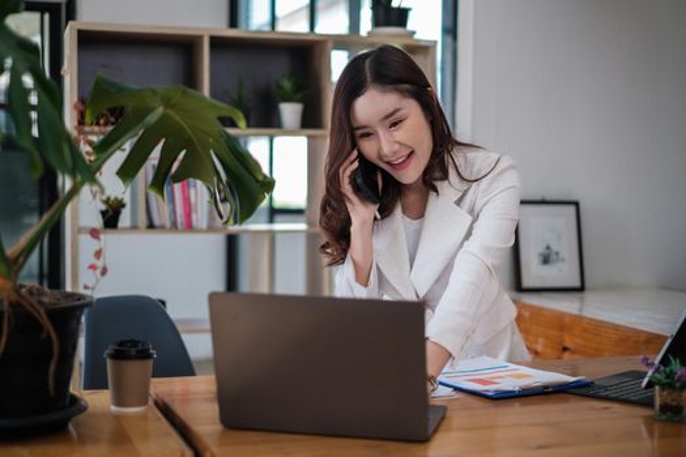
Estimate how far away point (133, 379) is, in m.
1.796
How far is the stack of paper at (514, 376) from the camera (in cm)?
207.4
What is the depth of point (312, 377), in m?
1.575
